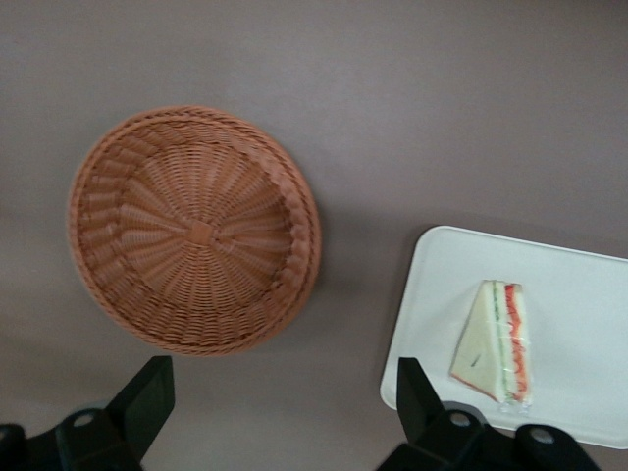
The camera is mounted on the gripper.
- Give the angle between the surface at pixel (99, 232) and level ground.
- 56°.
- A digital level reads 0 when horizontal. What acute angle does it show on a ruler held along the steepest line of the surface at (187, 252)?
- 3°.
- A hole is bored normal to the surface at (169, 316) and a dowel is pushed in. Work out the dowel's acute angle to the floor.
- 45°.
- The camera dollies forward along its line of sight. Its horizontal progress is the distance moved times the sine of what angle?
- 13°.
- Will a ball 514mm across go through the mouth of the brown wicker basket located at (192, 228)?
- Nope.
